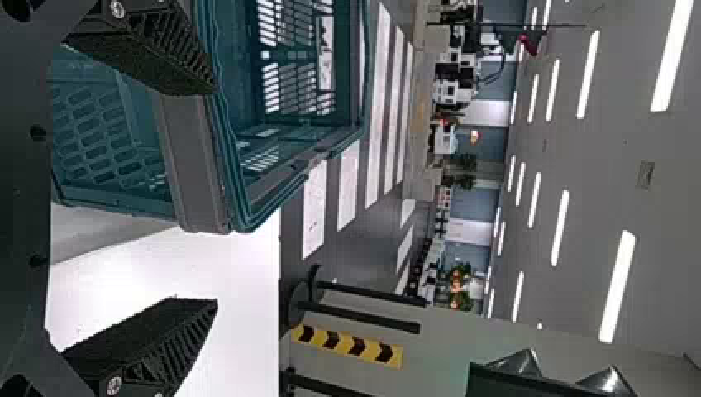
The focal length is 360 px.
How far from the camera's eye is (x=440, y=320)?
2835 millimetres

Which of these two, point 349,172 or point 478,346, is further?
point 349,172

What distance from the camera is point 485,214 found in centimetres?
1372.1

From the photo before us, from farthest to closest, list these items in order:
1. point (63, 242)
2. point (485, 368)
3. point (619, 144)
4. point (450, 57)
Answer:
point (450, 57)
point (619, 144)
point (485, 368)
point (63, 242)

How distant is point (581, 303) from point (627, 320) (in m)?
1.278

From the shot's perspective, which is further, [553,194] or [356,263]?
[553,194]

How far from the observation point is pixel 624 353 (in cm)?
251.0

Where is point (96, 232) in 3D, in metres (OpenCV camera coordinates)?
(-0.220, 0.031, 0.307)

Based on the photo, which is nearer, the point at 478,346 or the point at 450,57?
the point at 478,346

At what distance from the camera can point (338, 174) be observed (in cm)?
315.4

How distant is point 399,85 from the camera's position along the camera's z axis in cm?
514.5

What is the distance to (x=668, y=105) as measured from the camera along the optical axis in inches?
123.23

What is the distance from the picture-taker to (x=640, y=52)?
12.478 ft

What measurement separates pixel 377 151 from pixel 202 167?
4250 millimetres

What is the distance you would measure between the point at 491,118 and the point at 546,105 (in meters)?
5.302

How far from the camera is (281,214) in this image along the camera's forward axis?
223.1cm

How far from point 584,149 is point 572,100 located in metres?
1.396

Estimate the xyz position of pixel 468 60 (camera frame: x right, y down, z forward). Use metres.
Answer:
(2.989, -3.462, 9.045)

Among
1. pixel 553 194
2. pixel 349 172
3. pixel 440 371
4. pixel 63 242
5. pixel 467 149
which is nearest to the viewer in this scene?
pixel 63 242

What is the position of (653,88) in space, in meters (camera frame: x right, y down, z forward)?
(2.918, -1.045, 3.418)

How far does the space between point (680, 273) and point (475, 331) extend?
160.2 cm

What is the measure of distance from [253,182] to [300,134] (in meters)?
0.177

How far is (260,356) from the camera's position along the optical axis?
60.5cm
